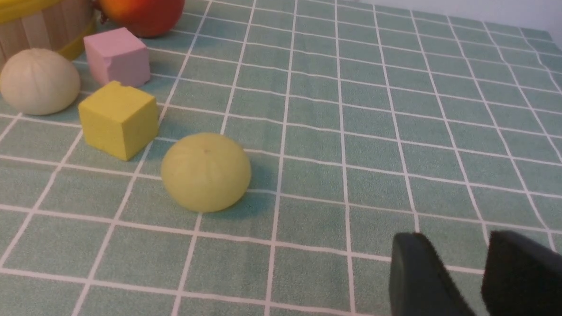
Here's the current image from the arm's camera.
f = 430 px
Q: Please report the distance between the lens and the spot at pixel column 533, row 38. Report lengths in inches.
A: 21.2 inches.
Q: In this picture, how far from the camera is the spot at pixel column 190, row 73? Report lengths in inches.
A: 15.2 inches.
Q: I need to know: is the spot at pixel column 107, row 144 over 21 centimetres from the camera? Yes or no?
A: Yes.
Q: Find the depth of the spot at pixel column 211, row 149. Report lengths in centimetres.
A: 26.5 centimetres.
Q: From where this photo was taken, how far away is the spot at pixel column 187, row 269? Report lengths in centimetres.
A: 24.5 centimetres.
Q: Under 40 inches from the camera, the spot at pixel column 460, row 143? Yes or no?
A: Yes.
